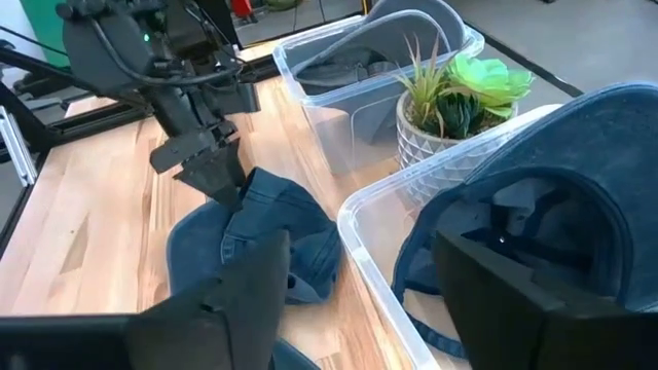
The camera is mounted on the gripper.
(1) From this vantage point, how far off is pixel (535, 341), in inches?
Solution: 2.4
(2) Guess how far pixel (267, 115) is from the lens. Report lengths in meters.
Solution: 0.656
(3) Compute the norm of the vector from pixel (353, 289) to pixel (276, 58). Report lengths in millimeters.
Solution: 342
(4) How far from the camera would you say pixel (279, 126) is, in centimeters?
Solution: 62.2
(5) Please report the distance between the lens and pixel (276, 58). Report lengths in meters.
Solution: 0.489
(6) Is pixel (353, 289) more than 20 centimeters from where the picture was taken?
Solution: yes
